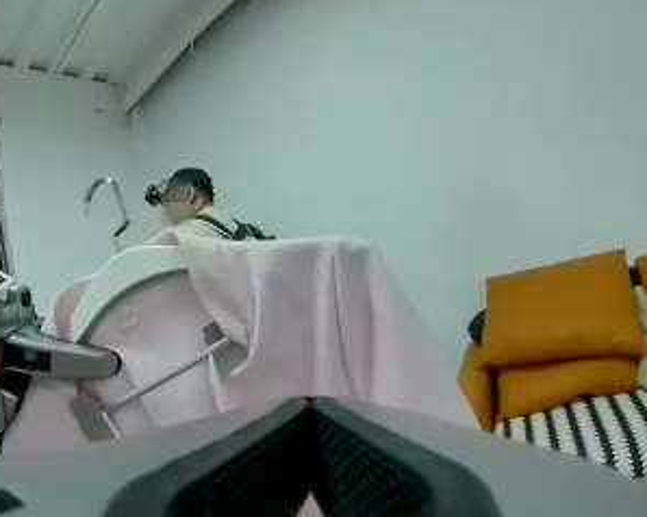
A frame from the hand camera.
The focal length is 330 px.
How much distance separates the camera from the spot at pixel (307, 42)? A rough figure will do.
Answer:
about 1529 millimeters
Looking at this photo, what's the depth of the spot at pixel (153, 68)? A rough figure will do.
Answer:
about 1940 millimeters
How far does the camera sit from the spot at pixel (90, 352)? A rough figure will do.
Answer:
about 252 millimeters
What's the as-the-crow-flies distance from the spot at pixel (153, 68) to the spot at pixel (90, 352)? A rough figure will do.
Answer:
about 2426 millimeters
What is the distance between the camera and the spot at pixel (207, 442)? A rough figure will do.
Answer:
about 82 millimeters
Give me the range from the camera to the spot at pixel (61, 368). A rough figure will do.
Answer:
about 240 millimeters
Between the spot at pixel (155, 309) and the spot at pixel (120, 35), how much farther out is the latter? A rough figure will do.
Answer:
about 1424 millimeters
